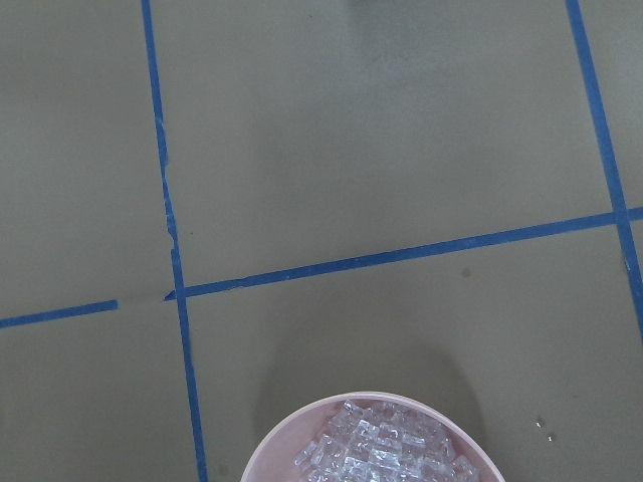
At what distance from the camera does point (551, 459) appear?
Roughly 38.4 cm.

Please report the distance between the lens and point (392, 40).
Approximately 43.7 cm.

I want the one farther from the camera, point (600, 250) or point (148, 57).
Point (148, 57) is more distant.

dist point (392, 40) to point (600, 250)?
Somewhere around 26.2 cm.

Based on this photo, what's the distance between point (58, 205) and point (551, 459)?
They're about 54.0 cm apart.

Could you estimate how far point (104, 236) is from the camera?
It's 49.2 cm away.

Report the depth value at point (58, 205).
I'd estimate 50.7 cm.

